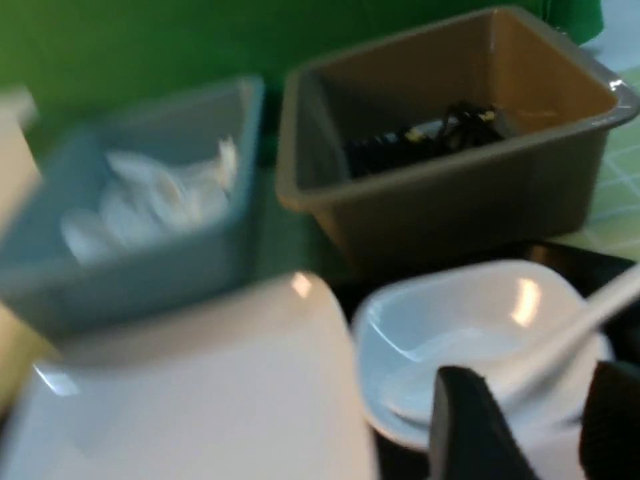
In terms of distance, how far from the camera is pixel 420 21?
569mm

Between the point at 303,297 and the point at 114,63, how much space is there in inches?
13.89

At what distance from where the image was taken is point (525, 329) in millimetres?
321

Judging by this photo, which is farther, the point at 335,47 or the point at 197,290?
the point at 335,47

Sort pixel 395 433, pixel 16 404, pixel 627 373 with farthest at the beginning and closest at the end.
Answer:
pixel 16 404 → pixel 395 433 → pixel 627 373

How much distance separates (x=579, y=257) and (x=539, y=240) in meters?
0.063

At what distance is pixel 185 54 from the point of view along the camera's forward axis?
0.597 metres

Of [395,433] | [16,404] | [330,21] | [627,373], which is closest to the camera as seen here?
[627,373]

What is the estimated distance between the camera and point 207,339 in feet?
1.365

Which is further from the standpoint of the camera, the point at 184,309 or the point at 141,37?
the point at 141,37

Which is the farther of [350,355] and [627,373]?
[350,355]

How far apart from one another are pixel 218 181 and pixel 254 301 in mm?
151

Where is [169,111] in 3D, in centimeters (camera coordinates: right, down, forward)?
(-15.2, -13.0, 60.9)

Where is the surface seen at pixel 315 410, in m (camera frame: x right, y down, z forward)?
(-0.002, 0.094, 0.331)

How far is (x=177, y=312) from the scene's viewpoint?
440mm

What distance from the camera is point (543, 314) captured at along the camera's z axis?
0.321 metres

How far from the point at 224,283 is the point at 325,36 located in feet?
0.911

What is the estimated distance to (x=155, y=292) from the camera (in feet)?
1.403

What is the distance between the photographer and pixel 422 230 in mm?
382

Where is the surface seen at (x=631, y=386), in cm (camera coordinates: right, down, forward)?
(5.0, 2.3, 9.7)

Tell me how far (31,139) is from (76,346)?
1.017ft

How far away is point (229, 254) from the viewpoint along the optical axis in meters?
0.419

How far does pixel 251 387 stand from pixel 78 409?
131 millimetres
